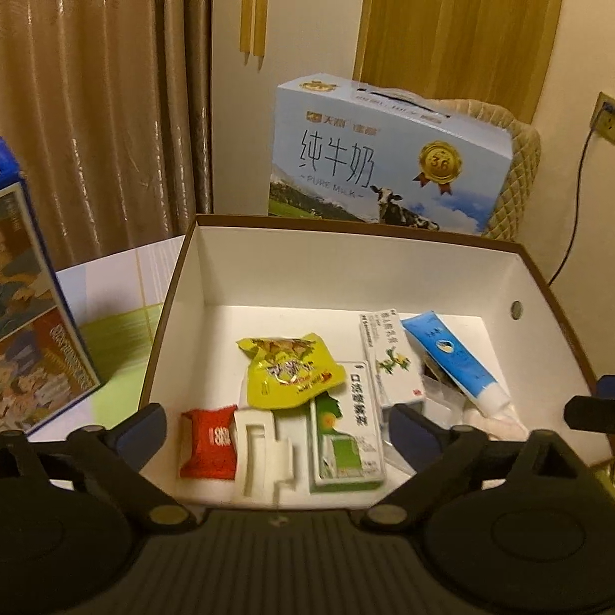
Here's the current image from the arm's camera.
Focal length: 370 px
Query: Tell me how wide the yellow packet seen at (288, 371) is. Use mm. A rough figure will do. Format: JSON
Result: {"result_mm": 81}
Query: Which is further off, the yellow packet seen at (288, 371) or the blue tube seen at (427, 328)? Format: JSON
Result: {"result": "blue tube"}
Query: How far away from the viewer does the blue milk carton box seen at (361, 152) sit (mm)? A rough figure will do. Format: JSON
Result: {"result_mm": 380}
